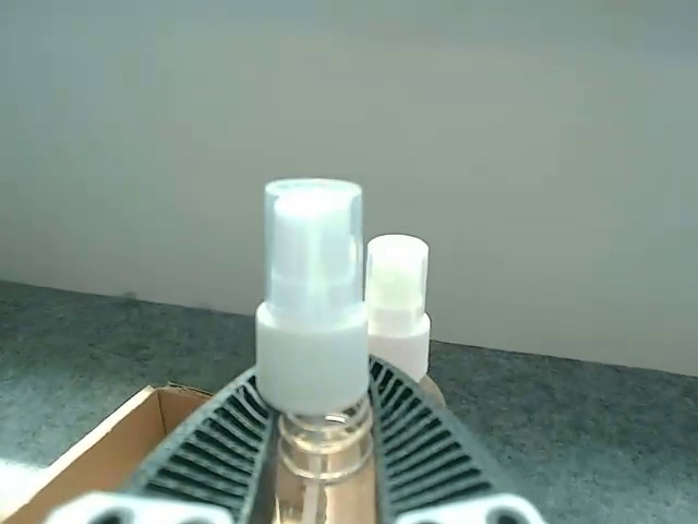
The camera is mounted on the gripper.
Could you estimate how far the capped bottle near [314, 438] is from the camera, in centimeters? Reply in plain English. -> From where the picture was taken, the capped bottle near [314, 438] is about 9.2 centimeters away.
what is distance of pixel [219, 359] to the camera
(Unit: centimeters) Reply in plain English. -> In this image, the depth of pixel [219, 359] is roughly 32.3 centimeters.
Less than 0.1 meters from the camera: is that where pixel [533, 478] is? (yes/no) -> no
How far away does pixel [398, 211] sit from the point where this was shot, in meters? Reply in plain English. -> The distance from the camera to pixel [398, 211] is 0.328 meters.
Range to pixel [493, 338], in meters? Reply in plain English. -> Pixel [493, 338] appears at a camera distance of 0.351 meters.
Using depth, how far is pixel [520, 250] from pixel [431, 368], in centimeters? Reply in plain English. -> The estimated distance from pixel [431, 368] to pixel [520, 250] is 9.8 centimeters.
